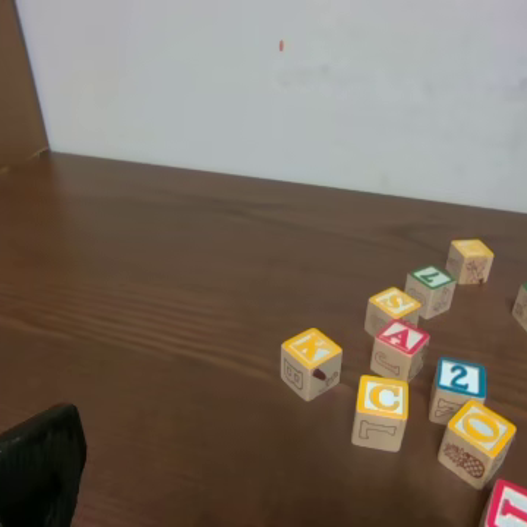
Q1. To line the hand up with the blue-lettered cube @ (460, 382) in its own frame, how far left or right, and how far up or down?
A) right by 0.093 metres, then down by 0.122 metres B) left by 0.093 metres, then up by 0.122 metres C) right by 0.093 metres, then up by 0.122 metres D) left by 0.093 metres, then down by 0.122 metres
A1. A

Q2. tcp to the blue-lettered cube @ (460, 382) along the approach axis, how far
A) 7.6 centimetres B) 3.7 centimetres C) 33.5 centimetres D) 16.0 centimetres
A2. D

